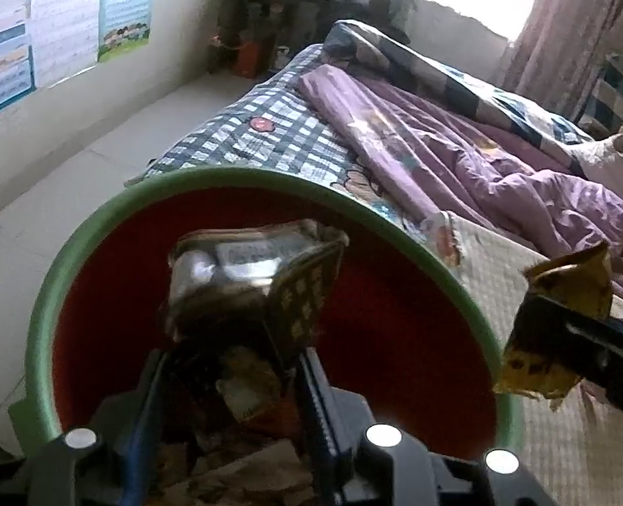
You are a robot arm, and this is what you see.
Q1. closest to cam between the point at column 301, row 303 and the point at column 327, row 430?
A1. That would be the point at column 327, row 430.

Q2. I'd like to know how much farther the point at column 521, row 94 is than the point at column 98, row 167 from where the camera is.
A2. 841 mm more distance.

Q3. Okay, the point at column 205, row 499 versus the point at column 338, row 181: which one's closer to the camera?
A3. Looks like the point at column 205, row 499.

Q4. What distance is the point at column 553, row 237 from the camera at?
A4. It's about 1000 mm away.

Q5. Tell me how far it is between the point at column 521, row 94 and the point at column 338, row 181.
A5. That's roughly 2125 mm.

